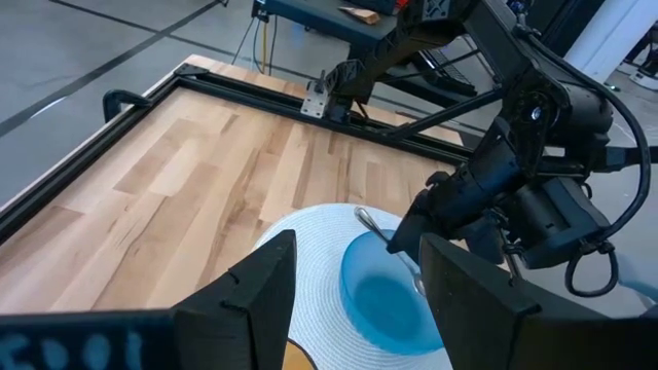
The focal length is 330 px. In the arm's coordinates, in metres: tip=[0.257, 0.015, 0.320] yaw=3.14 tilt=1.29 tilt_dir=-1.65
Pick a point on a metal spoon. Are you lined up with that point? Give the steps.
Metal spoon: pixel (377, 231)
Where the gripper would land, going straight down: below the picture
Offset right in the picture ≈ 0.119 m
Offset up in the picture ≈ 0.272 m
Picture right, in the arm's axes = (cos(yaw), sin(yaw)) = (cos(3.14), sin(3.14)) = (-1.000, 0.002)
Picture up, in the arm's axes = (-sin(yaw), cos(yaw)) = (-0.002, -1.000)
Move = offset right × picture right + offset up × picture up = 0.119 × (-1.000, 0.002) + 0.272 × (-0.002, -1.000) = (-0.120, -0.272) m
Target = tip + move = (0.257, 0.015) + (-0.120, -0.272) = (0.137, -0.257) m
Length of the move = √((-0.120)² + (-0.272)²) = 0.297 m
Lined up (within 0.02 m)? 0.297 ≥ 0.02, so no
